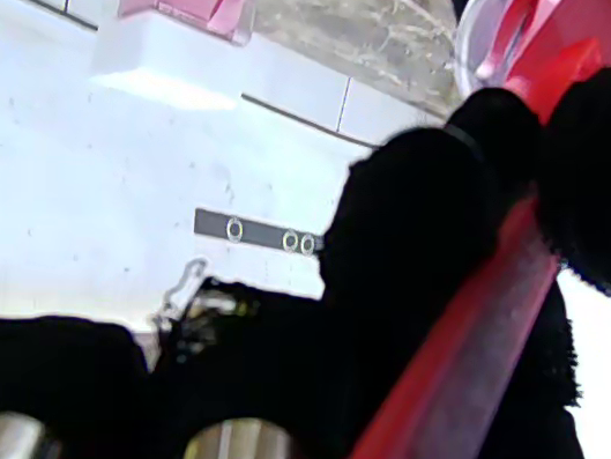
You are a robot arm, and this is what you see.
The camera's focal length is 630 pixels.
### The spot at pixel x=31, y=221 nearer to the lens than the red scoop seen at x=449, y=384? Yes or no?
no

### Say the depth of the spot at pixel x=119, y=187. No need to be exact. Reply in plain English.
About 71 centimetres from the camera.

### How far does the spot at pixel x=282, y=211 lie from the point of view of this shot? No need to be exact. Reply in plain English.
The spot at pixel x=282, y=211 sits about 88 centimetres away.

### distance from the red scoop seen at x=449, y=384 to the spot at pixel x=282, y=211? No need to be exact. Reply in plain English.
Best guess: 81 centimetres.

### The spot at pixel x=209, y=172 and the spot at pixel x=484, y=294: which is further from the camera? Reply in plain English.
The spot at pixel x=209, y=172 is farther.

